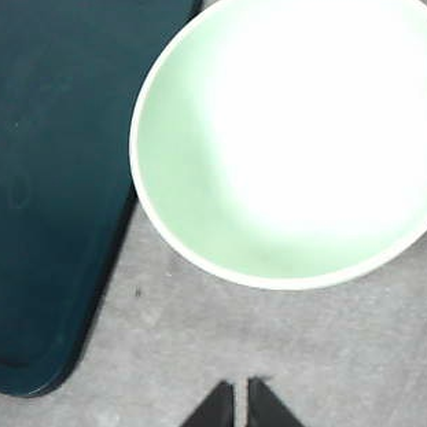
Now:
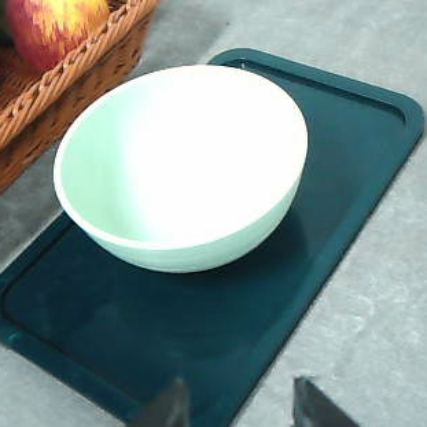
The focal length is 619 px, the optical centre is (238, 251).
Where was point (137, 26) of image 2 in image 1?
out of view
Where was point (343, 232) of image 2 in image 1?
hidden
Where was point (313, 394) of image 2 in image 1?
on the gripper
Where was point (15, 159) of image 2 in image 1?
out of view
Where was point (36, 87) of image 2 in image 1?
out of view
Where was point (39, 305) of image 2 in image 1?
out of view
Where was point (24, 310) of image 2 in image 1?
out of view
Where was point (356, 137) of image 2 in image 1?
out of view
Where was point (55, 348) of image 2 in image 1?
out of view
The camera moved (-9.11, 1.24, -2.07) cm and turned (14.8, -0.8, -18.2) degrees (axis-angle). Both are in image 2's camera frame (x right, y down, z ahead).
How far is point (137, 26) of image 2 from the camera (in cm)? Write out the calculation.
Same point in image 1: out of view, so can't triangulate
Depth: about 43.3 cm
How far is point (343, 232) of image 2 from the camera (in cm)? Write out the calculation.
Same point in image 1: hidden, so can't triangulate
Depth: about 35.0 cm
